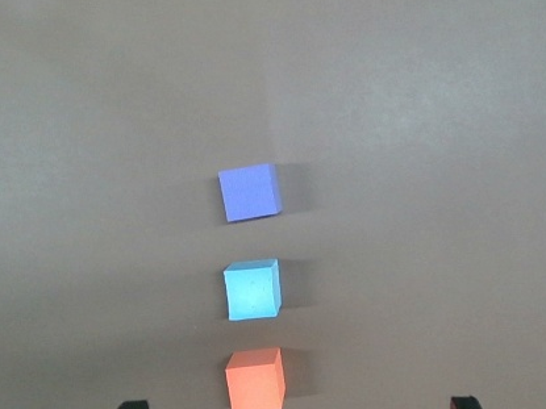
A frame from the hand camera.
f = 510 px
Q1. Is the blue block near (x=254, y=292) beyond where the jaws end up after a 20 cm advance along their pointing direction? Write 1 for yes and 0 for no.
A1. 1

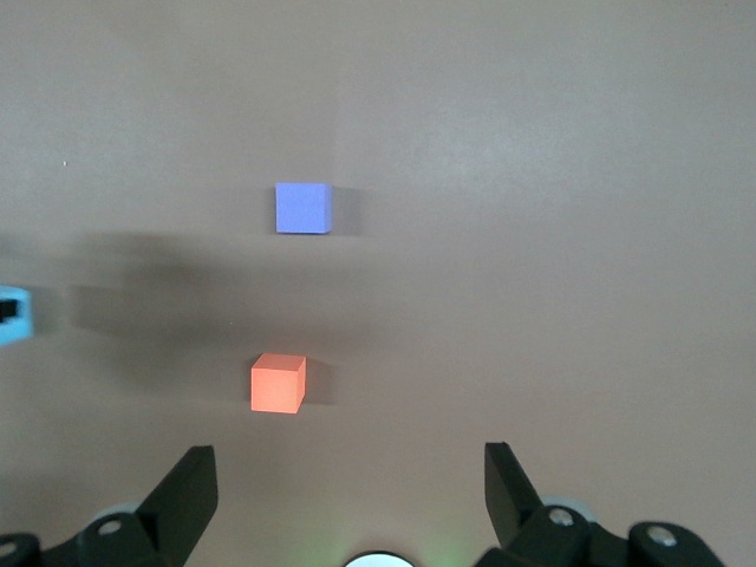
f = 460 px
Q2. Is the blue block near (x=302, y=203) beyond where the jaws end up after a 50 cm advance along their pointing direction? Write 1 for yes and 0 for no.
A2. 0

